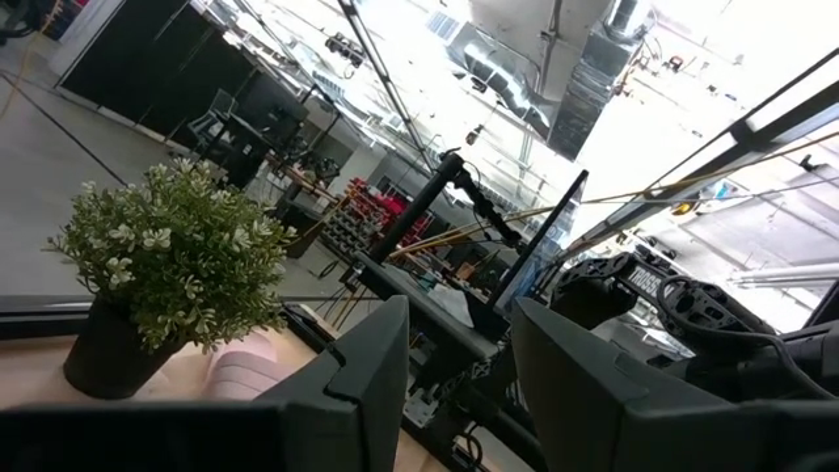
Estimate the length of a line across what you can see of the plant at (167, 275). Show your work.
Physical size: about 13.4 cm
Edges: (133, 322), (230, 191)
Size in pixels = sqrt((230 - 133)^2 + (322 - 191)^2) = 163 px
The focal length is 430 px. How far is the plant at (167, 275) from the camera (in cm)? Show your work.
Distance = focal length * physical size / size in pixels = 430 * 13.4 / 163 = 35.3 cm
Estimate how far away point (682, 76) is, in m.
2.663
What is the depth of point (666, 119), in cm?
301.4
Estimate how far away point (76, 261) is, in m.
0.341
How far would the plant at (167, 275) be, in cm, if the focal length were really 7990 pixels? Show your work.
Distance = focal length * physical size / size in pixels = 7990 * 13.4 / 163 = 656.8 cm
